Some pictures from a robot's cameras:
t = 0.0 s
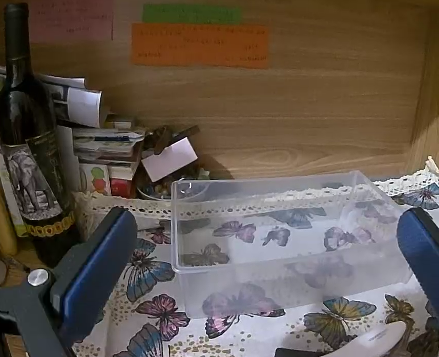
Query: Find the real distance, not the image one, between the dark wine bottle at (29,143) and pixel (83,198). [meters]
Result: About 0.116m.
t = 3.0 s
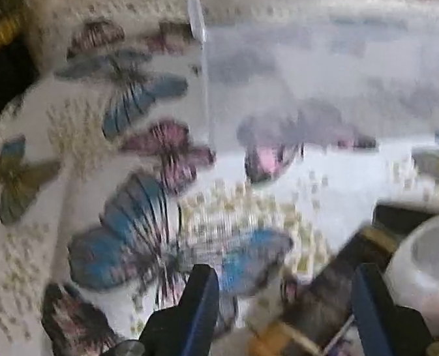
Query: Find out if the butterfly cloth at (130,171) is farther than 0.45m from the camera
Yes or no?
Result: No.
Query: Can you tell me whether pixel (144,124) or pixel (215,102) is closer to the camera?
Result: Pixel (215,102).
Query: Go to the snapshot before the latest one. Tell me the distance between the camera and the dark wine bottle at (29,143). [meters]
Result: About 0.271m.
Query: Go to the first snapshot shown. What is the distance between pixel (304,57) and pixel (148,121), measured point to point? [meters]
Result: About 0.263m.
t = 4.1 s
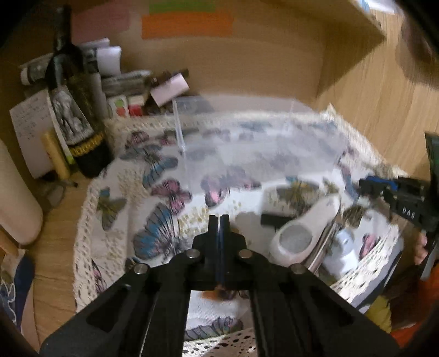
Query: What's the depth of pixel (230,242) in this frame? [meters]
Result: About 0.092m.
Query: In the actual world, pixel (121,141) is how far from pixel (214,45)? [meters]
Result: About 0.291m.
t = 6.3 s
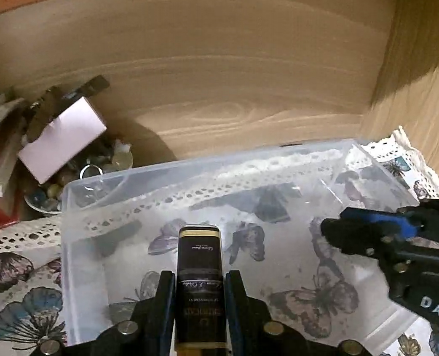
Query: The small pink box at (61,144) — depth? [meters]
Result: About 0.171m.
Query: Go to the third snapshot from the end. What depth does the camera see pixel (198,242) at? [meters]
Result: About 0.174m.
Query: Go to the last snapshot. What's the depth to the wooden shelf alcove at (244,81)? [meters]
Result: About 0.294m.
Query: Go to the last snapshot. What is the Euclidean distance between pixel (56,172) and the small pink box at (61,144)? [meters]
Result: About 0.024m.
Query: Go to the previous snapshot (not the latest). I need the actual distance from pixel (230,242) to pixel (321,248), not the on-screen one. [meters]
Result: About 0.106m.
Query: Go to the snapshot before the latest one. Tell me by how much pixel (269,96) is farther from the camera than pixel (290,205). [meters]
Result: About 0.229m.
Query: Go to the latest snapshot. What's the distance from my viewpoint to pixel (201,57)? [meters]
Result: About 0.255m.
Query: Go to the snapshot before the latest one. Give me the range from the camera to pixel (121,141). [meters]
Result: About 0.266m.
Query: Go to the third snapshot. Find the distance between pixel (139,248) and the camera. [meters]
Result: About 0.145m.
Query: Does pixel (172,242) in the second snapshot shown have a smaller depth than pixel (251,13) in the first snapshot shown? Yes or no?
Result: Yes.
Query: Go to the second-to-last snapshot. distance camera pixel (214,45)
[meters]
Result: About 0.300m.
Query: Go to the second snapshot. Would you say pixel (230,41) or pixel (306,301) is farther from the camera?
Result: Pixel (230,41).
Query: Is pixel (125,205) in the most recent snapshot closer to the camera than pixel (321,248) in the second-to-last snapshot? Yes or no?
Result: No.
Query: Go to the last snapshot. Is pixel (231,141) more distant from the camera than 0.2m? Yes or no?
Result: Yes.
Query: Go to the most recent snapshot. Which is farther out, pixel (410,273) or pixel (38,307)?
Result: Pixel (38,307).
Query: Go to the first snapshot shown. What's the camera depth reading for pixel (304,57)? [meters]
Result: About 0.454m.
